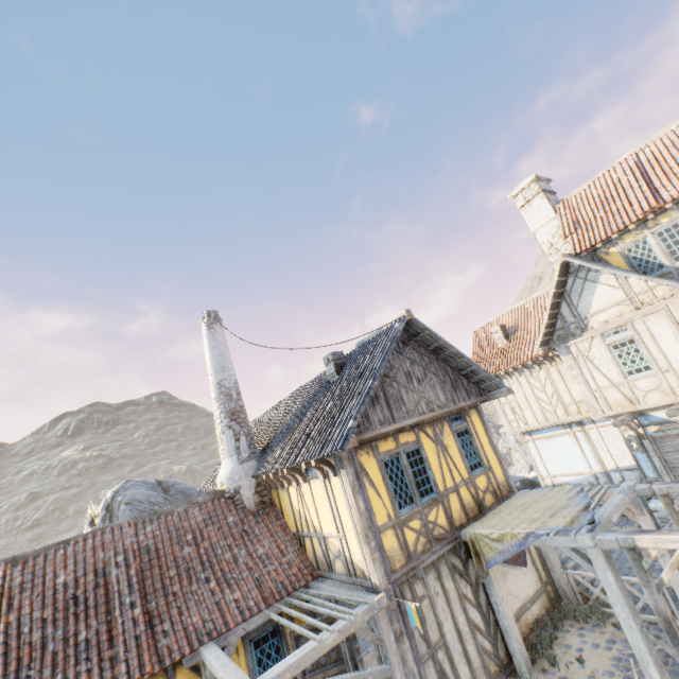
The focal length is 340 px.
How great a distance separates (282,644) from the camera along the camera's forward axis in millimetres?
8305

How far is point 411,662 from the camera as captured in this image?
6746mm

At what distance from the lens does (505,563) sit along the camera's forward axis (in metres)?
9.12

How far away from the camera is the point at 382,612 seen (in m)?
6.86

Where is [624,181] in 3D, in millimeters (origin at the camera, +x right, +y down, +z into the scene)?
(10757, -5949, 12820)

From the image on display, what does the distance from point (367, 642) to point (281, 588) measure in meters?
4.73

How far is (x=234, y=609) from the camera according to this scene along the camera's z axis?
7.91m

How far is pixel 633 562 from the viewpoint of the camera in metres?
5.94

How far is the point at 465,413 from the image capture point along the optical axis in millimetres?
10773

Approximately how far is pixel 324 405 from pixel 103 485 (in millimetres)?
73404

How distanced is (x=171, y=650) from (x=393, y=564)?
4.92 meters

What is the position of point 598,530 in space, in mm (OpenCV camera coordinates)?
(4981, 3677, 6520)

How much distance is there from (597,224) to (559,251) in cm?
246

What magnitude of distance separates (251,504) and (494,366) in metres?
13.0

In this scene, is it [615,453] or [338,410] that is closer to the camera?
[338,410]

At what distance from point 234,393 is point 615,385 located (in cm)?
1369

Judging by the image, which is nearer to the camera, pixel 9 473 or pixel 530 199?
pixel 530 199

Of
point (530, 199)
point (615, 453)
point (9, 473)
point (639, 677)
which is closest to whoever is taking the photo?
point (639, 677)

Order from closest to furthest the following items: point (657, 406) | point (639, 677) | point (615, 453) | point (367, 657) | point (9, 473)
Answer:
point (639, 677) < point (367, 657) < point (657, 406) < point (615, 453) < point (9, 473)

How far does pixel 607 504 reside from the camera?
7.41 metres

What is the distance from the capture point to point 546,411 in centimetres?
1548

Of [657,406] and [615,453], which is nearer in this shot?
[657,406]

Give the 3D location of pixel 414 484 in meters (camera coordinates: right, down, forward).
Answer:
(1.88, 3.64, 8.52)
